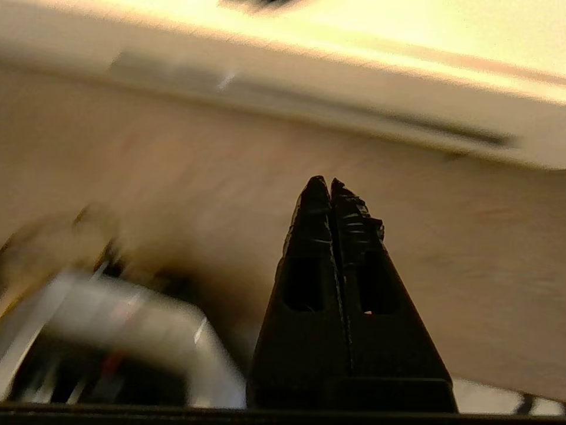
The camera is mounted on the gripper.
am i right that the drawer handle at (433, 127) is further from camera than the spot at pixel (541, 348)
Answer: nope
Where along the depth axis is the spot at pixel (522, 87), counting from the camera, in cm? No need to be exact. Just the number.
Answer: 37
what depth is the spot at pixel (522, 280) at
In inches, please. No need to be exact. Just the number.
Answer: 30
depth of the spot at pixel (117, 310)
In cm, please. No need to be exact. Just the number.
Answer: 63
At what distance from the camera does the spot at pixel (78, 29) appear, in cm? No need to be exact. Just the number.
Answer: 45
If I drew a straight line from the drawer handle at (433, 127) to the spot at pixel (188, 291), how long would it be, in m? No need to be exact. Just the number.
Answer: 0.59
